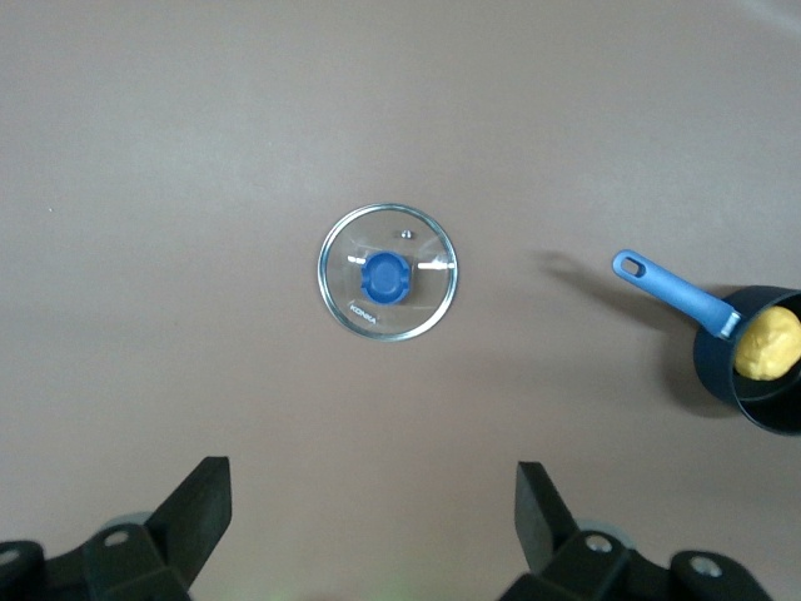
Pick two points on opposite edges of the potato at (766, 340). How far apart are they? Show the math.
True size ~ 9.0 cm
Opposite edges: (766, 309), (766, 381)
Size in pixels = 381 - 309 = 72 px
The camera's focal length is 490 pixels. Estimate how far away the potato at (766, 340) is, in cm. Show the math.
Distance = focal length * true size / size in pixels = 490 * 9.0 / 72 = 61.2 cm
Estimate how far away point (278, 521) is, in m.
0.650
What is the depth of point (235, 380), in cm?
62.5
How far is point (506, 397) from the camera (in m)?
0.626
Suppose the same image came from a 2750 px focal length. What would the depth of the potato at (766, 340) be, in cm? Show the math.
Distance = focal length * true size / size in pixels = 2750 * 9.0 / 72 = 343.8 cm
